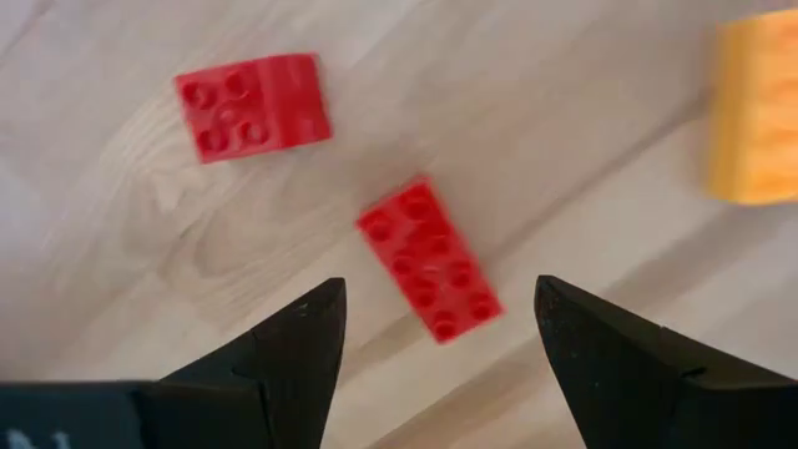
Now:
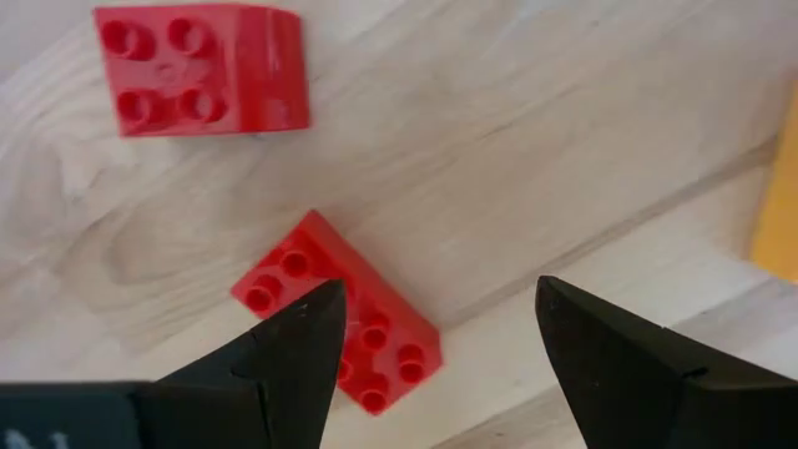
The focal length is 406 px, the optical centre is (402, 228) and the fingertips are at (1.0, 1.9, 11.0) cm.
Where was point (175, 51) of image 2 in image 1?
[231, 98]
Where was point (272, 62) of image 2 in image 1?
[297, 94]
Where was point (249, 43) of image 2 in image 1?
[280, 82]
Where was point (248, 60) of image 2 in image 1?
[281, 95]
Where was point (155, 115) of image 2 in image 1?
[222, 145]
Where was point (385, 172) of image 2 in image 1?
[396, 161]
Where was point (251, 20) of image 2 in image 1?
[278, 66]
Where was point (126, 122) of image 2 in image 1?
[203, 153]
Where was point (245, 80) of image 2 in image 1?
[280, 110]
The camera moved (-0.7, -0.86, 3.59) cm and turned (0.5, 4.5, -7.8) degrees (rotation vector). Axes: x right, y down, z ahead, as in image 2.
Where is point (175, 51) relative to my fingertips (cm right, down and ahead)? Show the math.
Match in image 1: (231, 98)
Lens distortion: small
Corrected for the turn = (231, 98) rotated by (-0.5, -4.5, 7.8) degrees = (213, 72)
Shift in x = 213 - 175 = 38 px
Pixels from centre = 213 - 402 = -189 px
Depth = (focal length * move right - pixels from centre * move ahead) / shift = (406 * (-0.7) - (-189) * 3.59) / 38 = (-284.2 - (-678.51)) / 38 = 394.31 / 38 = 10.4 cm
Right of the camera = (x - centre x) * depth / focal length = (175 - 402) * 10.4 / 406 = -5.8 cm
Down from the camera = (y - centre y) * depth / focal length = (51 - 228) * 10.4 / 406 = -4.5 cm
Offset = (right, down, depth) - fingertips = (-5.8, -4.5, 10.4) - (1.0, 1.9, 11.0) = (-6.8, -6.4, -0.6) cm
Between the fingers? no
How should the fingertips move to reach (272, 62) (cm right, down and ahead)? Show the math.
Match in image 1: (297, 94)
Lens distortion: small
Corrected for the turn = (297, 94) rotated by (-0.5, -4.5, 7.8) degrees = (282, 80)
Shift in y = 80 - 62 = 18 px
Pixels from centre = 80 - 228 = -148 px
Depth = (focal length * move down - pixels from centre * move ahead) / shift = (406 * (-0.86) - (-148) * 3.59) / 18 = (-349.16 - (-531.32)) / 18 = 182.16 / 18 = 10.1 cm
Right of the camera = (x - centre x) * depth / focal length = (272 - 402) * 10.1 / 406 = -3.2 cm
Down from the camera = (y - centre y) * depth / focal length = (62 - 228) * 10.1 / 406 = -4.1 cm
Offset = (right, down, depth) - fingertips = (-3.2, -4.1, 10.1) - (1.0, 1.9, 11.0) = (-4.2, -6.0, -0.9) cm
Between the fingers? no
